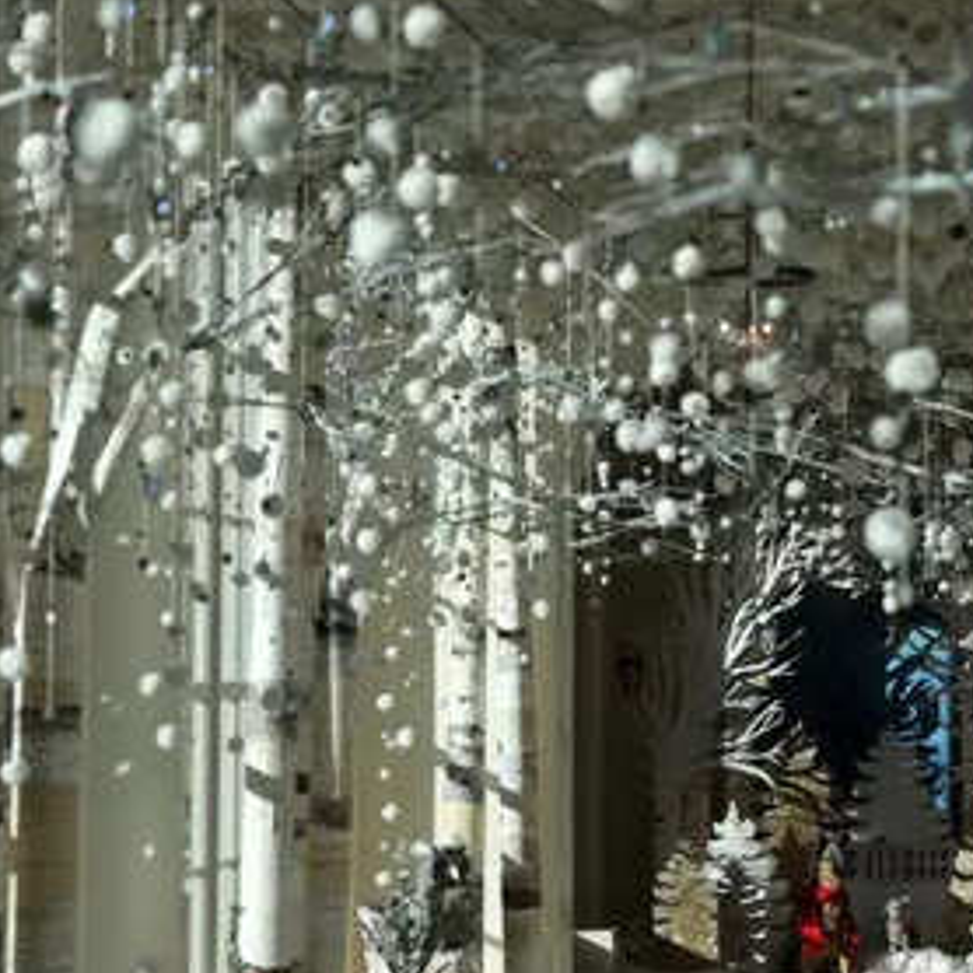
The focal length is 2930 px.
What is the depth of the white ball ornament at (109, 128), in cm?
284.6
